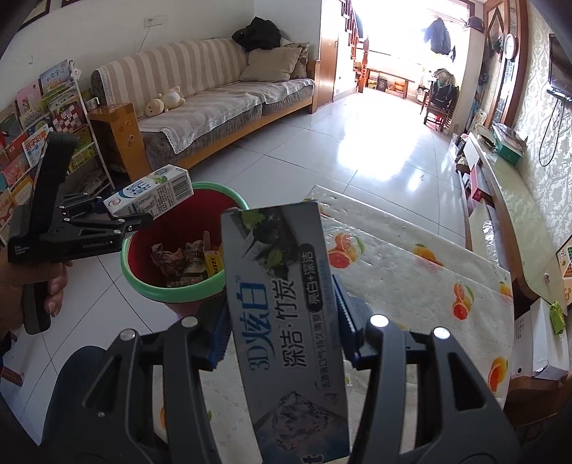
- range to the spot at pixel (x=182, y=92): 4 feet
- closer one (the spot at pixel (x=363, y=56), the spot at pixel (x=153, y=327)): The spot at pixel (x=153, y=327)
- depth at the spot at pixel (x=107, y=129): 3 feet
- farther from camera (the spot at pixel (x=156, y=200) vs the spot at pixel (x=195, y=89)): The spot at pixel (x=195, y=89)
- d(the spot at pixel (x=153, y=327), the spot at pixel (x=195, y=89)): 5 feet
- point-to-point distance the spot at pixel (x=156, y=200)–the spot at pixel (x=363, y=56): 13 feet
